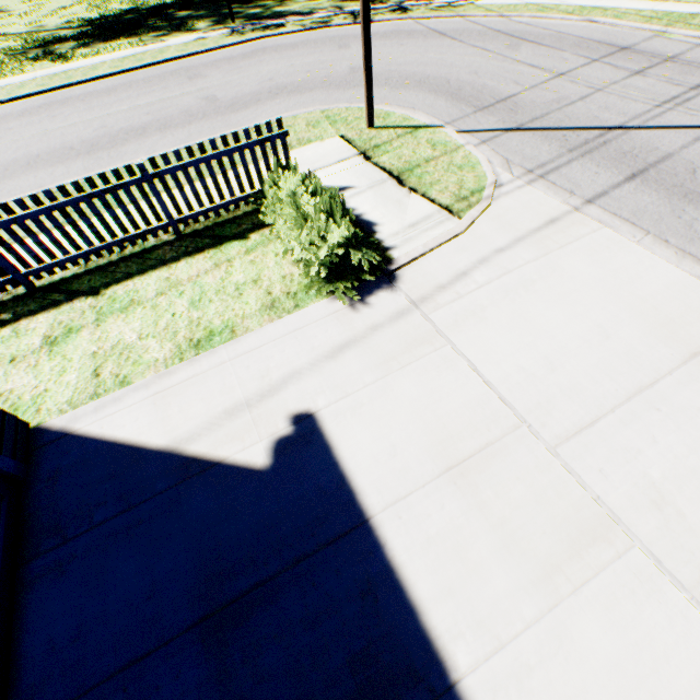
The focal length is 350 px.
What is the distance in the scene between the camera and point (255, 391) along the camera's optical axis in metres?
4.21

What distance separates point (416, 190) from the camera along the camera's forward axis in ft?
20.8

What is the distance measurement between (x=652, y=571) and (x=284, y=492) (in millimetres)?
3164

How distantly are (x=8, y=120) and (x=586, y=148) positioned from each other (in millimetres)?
16699

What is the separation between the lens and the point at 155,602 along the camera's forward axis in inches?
119

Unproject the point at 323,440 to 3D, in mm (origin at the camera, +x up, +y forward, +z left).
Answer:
(-967, 3752, 287)

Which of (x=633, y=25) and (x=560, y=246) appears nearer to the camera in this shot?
(x=560, y=246)

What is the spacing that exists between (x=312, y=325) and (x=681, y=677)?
14.8ft

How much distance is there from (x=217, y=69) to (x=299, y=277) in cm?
1216

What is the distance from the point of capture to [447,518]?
10.4 ft

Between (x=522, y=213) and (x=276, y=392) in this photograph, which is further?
(x=522, y=213)

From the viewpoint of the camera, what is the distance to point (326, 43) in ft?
43.4

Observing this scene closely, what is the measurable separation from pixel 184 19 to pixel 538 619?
27.8 meters

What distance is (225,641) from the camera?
2809 millimetres

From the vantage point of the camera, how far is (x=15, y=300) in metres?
5.71

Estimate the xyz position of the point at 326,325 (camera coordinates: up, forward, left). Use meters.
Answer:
(0.33, 4.73, 0.32)

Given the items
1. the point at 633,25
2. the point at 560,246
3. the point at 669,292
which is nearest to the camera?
the point at 669,292

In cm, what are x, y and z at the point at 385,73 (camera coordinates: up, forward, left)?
(828, 1049, -107)

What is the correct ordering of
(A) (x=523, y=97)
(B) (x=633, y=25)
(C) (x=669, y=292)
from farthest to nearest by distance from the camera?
(B) (x=633, y=25), (A) (x=523, y=97), (C) (x=669, y=292)

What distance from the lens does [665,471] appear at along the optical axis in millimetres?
3219

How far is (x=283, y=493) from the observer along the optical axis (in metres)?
3.46

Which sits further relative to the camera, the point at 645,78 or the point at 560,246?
the point at 645,78

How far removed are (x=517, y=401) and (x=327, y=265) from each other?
9.56 ft
